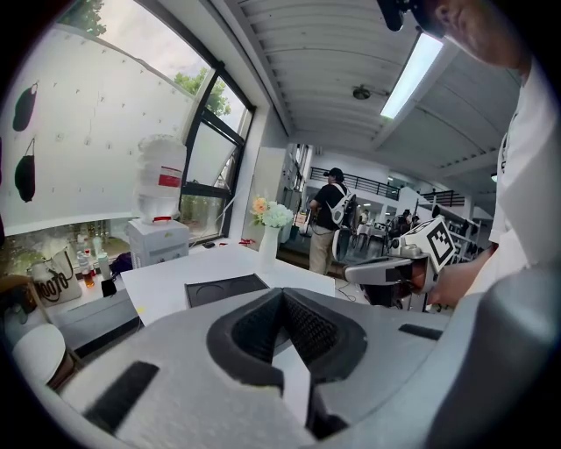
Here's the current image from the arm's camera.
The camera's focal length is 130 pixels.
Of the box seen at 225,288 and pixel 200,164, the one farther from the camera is pixel 200,164.
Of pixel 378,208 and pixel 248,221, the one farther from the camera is pixel 378,208.
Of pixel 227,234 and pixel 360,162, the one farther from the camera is pixel 360,162.
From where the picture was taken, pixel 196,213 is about 1.60 m away.
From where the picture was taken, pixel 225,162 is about 1.80 m away.
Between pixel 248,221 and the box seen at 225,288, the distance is 1.63 m.
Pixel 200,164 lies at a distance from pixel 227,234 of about 1.13 m.
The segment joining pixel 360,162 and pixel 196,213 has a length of 6.37 m.
